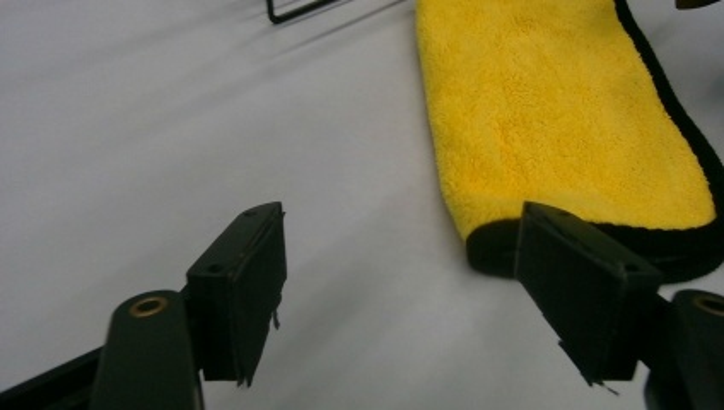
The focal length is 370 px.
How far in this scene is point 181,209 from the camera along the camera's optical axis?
6.35 inches

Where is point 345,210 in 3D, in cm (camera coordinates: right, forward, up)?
(-0.8, 17.2, -0.3)

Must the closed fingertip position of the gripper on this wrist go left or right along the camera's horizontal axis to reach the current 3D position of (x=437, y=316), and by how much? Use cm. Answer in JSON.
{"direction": "right", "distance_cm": 2.1}

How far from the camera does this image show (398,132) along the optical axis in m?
0.201

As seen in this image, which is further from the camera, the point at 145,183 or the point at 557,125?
the point at 557,125

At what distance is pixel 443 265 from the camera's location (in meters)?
0.164

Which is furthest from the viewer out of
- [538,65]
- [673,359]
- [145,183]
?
[538,65]

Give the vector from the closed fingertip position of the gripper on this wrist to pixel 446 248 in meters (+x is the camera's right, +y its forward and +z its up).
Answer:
(0.029, 0.055, -0.012)

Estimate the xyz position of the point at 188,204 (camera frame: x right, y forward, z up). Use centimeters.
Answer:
(-7.7, 16.3, 0.1)

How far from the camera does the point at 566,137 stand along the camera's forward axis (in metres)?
0.201

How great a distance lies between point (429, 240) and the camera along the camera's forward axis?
170 mm

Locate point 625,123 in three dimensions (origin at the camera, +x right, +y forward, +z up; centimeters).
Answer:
(15.2, 21.3, 4.7)

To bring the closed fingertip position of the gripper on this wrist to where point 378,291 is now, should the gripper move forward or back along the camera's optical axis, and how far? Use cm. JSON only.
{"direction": "forward", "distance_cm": 4.0}

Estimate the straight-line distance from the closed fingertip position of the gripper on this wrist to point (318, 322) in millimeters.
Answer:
56

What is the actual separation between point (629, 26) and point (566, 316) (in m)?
0.279

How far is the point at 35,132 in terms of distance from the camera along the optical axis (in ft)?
0.562

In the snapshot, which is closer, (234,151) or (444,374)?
(444,374)

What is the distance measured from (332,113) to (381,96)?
1.28 inches

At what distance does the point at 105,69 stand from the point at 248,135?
0.090 m

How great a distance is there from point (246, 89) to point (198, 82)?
0.084 feet

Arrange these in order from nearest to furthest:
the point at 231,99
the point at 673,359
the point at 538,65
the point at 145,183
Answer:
the point at 673,359
the point at 145,183
the point at 231,99
the point at 538,65

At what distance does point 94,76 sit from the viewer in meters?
0.194

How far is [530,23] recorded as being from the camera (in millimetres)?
250

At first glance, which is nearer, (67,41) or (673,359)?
(673,359)

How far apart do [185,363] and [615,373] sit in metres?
0.078

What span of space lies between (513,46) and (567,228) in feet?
0.623

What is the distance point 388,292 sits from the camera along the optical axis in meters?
0.154
